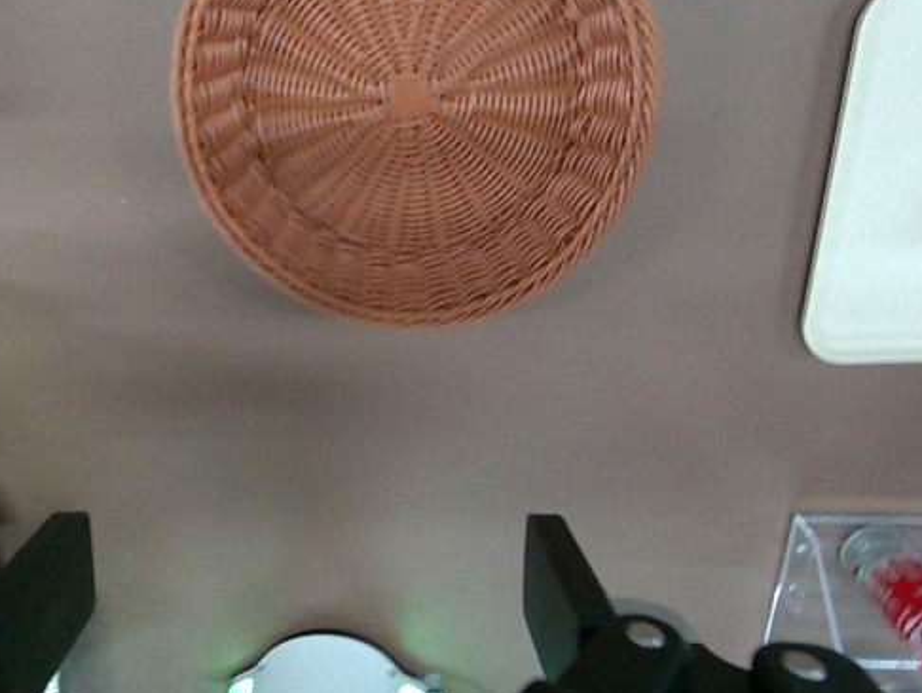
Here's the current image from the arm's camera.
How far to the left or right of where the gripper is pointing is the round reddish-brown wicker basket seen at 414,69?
Looks like 4.3 centimeters right.
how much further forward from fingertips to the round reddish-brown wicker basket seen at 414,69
It's 33.8 centimeters.
